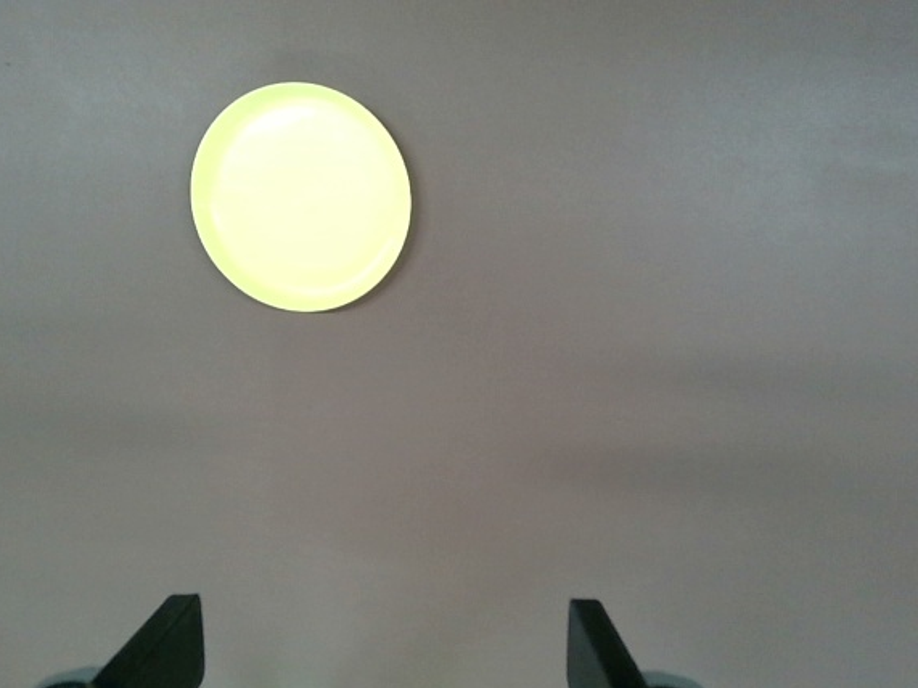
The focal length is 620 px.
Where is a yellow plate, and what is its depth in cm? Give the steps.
Pixel: (298, 180)
Edge pixels: (301, 84), (301, 311)
Apparent size = 311 − 84 = 227 px
Real size ≈ 18.5 cm
Depth = focal length × real size ÷ apparent size = 620 × 18.5 ÷ 227 = 50.5 cm
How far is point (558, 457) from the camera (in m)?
0.595
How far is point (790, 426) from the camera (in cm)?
58.3
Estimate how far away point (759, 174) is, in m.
0.522
